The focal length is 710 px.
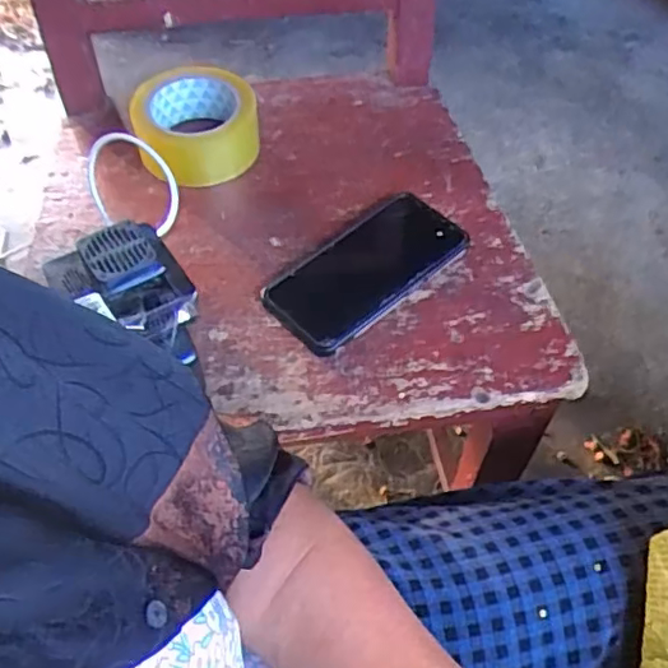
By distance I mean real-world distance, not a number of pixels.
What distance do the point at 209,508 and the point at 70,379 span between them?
0.08 metres

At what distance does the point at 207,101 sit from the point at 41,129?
0.84m

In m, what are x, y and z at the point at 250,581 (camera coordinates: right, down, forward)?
(-0.040, 0.119, 0.343)

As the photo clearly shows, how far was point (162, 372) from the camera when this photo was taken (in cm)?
31.0

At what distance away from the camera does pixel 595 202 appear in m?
1.29

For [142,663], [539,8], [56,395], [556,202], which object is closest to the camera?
[142,663]

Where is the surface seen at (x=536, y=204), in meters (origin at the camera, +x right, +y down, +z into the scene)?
(0.365, -0.234, 1.290)

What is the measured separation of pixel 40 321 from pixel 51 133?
118.7cm

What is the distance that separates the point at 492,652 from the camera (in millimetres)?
415

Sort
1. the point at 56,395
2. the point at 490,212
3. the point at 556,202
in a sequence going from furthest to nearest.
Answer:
the point at 556,202 → the point at 490,212 → the point at 56,395

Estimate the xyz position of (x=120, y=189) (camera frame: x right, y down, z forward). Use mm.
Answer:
(-189, -128, 633)

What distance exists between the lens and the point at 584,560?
16.93 inches

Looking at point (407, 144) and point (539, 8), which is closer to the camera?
point (407, 144)

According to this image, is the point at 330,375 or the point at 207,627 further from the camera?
the point at 330,375

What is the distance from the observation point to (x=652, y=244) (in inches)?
48.56

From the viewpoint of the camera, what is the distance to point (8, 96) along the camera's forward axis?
1484 mm

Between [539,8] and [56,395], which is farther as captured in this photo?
[539,8]

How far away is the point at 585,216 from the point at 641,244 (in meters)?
0.11

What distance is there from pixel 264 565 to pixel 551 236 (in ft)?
3.37

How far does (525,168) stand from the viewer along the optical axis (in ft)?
4.35

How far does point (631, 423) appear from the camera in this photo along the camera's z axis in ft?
3.38

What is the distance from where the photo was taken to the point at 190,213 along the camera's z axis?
0.61 m

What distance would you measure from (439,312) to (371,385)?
0.286 ft
